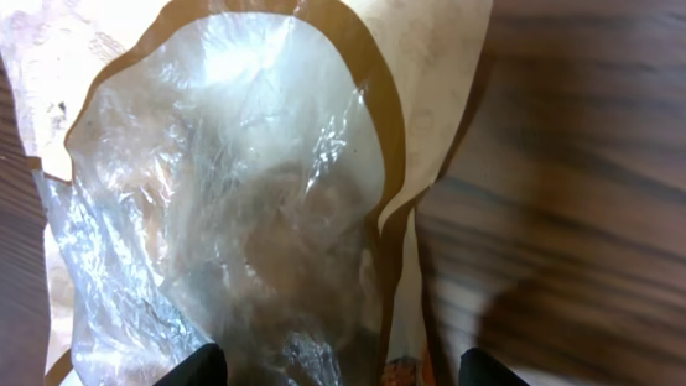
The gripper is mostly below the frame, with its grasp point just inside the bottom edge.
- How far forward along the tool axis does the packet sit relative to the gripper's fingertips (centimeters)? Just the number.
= 1.4
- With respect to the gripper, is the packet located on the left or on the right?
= left
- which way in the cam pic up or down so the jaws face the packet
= up
